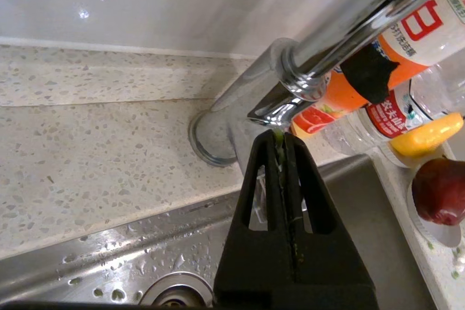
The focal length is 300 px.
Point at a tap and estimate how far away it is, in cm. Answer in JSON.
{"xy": [279, 86], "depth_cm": 17.3}
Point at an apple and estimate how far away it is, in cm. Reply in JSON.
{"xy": [445, 184], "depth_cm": 36.6}
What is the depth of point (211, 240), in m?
0.431
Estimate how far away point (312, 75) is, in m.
0.170
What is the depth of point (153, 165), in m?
0.214
